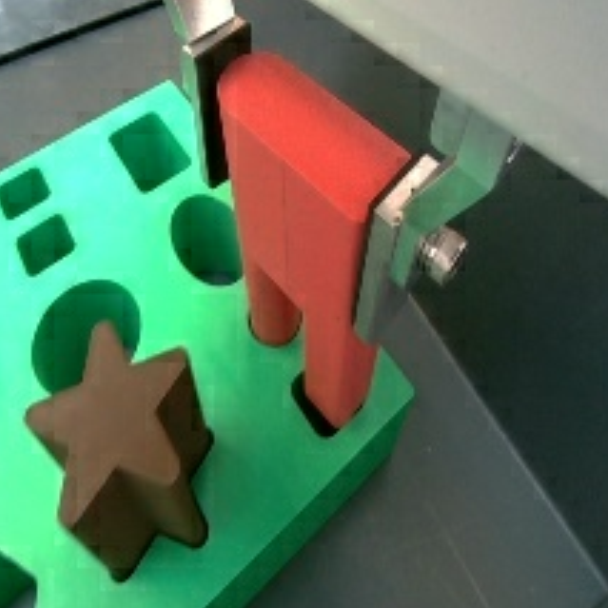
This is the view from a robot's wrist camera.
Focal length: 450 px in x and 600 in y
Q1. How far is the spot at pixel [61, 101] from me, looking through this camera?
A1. The depth of the spot at pixel [61, 101] is 36.9 cm.

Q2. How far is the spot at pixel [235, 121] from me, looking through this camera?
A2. The depth of the spot at pixel [235, 121] is 12.8 cm.

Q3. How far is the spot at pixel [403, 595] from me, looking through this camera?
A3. The depth of the spot at pixel [403, 595] is 20.9 cm.

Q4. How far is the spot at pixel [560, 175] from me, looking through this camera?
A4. The depth of the spot at pixel [560, 175] is 20.6 cm.

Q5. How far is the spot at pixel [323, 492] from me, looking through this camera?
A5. The depth of the spot at pixel [323, 492] is 18.5 cm.

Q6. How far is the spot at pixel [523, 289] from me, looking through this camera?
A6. The depth of the spot at pixel [523, 289] is 22.8 cm.

